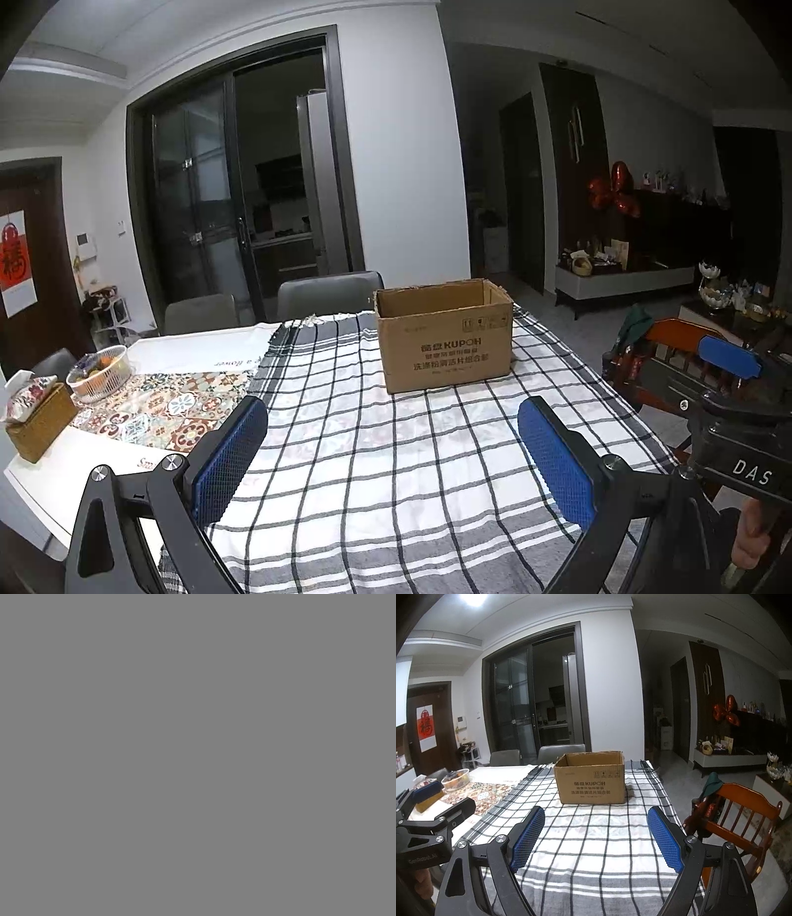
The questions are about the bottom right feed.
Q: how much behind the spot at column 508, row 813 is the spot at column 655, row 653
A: 217cm
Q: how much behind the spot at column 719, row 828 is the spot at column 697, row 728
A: 170cm
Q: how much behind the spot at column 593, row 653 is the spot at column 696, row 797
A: 25cm
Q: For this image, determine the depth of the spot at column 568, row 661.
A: 158cm
